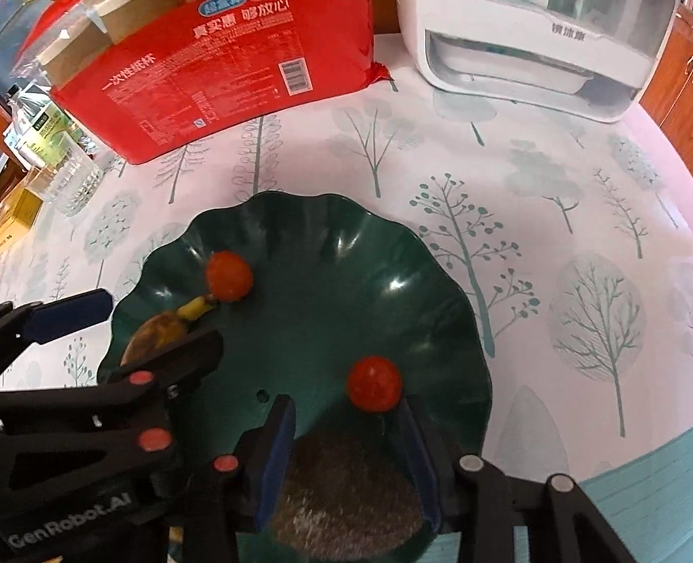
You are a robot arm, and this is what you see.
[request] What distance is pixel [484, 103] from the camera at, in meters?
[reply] 0.25 m
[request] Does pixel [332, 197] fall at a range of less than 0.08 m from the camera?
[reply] No
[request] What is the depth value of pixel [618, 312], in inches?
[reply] 6 in
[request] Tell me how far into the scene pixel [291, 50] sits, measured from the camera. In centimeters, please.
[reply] 21 cm
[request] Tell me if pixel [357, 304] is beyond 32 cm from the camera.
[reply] No
